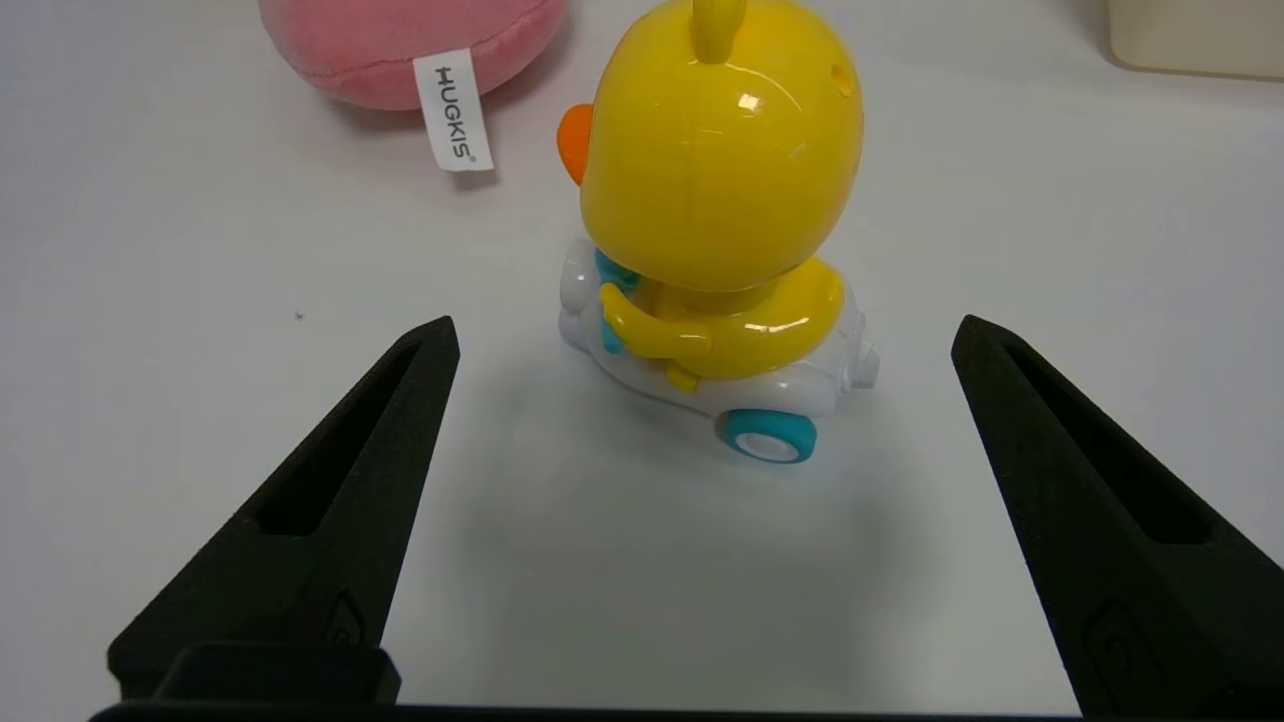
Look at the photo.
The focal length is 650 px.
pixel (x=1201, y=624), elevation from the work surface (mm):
111
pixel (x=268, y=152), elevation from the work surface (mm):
0
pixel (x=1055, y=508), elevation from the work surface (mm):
93
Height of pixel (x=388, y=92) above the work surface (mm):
33
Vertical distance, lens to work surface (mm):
183
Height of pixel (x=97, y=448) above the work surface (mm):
0
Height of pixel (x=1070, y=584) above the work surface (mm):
93
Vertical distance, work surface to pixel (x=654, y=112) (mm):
110
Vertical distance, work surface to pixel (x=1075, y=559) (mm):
95
